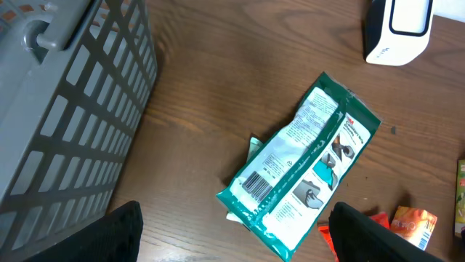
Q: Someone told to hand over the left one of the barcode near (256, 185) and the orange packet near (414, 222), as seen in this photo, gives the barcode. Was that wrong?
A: no
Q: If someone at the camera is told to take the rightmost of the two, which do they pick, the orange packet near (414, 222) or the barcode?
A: the orange packet
